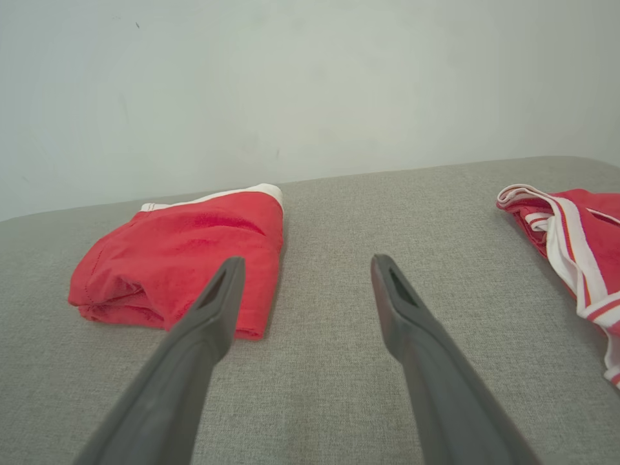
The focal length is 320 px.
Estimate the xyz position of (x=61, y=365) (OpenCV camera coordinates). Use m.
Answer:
(-0.190, 0.101, 0.232)

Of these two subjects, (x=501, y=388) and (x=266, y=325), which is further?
(x=266, y=325)

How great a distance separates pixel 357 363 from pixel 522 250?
170mm

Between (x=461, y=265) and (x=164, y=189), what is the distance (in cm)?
63.6

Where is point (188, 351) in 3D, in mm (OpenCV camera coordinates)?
(-28, 28, 71)

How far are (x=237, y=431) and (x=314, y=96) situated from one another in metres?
0.539

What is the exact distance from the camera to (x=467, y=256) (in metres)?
0.256

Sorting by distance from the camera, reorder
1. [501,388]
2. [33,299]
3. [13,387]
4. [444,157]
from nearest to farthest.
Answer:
[501,388] < [13,387] < [33,299] < [444,157]

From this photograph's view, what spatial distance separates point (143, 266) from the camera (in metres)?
0.234

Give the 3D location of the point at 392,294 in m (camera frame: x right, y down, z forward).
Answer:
(0.024, 0.018, 0.088)

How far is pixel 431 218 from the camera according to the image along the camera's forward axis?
0.314 meters

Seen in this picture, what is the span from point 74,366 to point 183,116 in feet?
1.661

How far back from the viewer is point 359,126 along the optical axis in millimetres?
592

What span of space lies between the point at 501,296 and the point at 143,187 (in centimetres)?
70.7

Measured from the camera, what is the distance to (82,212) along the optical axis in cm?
49.5

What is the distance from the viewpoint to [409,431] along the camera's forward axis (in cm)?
15.9

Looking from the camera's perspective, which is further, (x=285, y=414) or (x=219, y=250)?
(x=219, y=250)

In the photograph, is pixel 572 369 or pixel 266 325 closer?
pixel 572 369

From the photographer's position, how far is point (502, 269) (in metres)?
0.237

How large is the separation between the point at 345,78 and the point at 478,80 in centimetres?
22.5

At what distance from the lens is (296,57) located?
0.549 m

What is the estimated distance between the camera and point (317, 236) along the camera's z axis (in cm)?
31.6

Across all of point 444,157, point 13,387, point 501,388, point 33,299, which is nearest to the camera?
point 501,388
